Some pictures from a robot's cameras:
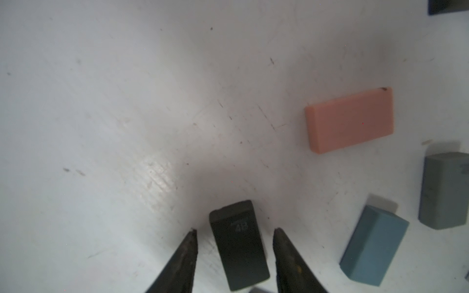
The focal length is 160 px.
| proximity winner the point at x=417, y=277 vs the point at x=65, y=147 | the point at x=65, y=147 |
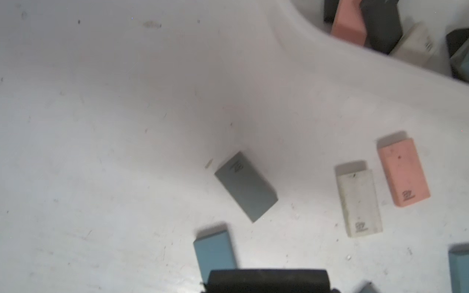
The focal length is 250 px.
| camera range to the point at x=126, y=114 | 0.198m |
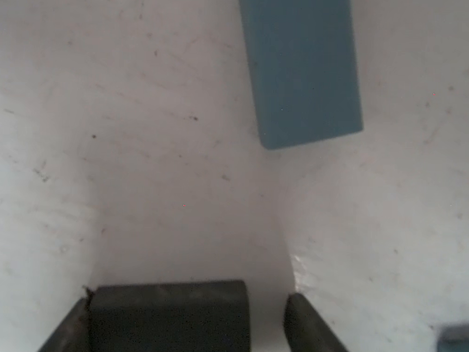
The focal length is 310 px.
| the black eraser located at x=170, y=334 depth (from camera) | 0.091m |
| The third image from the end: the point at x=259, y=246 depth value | 0.092m |
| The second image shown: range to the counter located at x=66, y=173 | 0.198m |
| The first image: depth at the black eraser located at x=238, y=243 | 0.090m |
